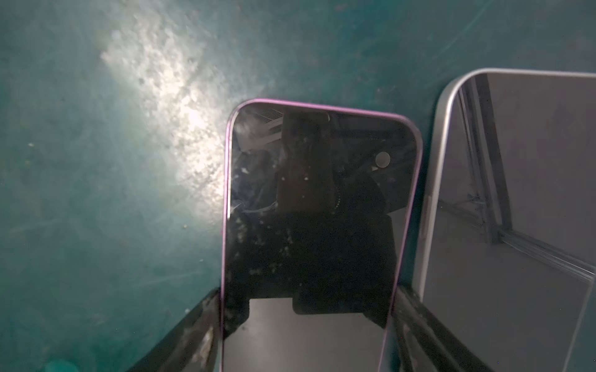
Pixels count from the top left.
forward reach from the fingertips to the purple-edged phone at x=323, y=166 (mm) ... 11
the purple-edged phone vertical alignment error from the gripper's centerline, hand camera (mm) ... 58 up
